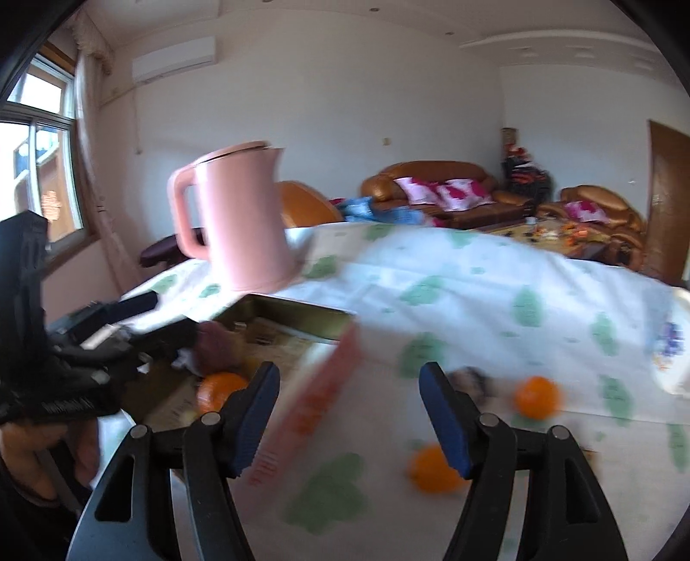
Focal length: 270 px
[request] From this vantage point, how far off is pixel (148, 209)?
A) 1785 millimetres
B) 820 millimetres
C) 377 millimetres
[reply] A
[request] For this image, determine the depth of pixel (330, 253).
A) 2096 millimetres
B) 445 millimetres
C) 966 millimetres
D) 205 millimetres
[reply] B
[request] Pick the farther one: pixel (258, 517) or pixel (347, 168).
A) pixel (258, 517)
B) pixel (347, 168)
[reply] B
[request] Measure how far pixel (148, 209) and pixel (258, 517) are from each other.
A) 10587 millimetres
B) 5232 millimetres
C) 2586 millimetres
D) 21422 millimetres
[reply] C
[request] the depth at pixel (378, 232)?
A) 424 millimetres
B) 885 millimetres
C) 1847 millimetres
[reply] A
